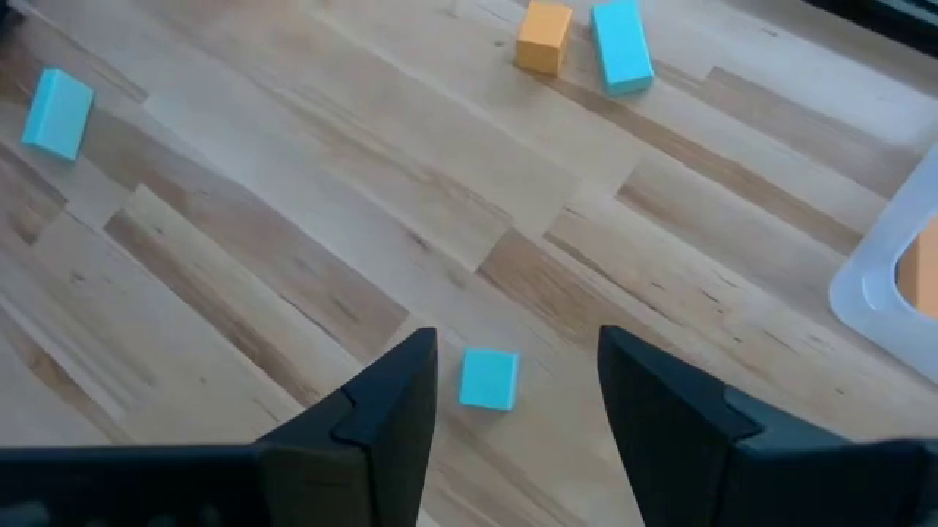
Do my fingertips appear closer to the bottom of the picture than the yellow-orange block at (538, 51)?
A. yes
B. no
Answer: A
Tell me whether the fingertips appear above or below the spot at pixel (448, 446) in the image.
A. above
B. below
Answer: A
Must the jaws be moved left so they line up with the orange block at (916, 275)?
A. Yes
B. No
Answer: B
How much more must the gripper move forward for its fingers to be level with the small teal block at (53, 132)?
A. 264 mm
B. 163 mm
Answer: A
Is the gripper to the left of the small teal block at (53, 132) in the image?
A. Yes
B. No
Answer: B
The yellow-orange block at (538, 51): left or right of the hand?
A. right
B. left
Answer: A
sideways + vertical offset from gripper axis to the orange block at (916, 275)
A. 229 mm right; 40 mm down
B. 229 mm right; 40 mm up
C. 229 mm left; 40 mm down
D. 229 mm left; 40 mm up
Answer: A
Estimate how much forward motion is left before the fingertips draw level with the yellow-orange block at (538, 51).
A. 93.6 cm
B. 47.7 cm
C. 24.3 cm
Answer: C
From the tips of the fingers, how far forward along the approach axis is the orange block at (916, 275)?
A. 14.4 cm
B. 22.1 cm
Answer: A
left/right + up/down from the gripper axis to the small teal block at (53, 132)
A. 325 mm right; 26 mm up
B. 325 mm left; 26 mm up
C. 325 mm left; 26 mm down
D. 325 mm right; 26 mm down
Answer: B
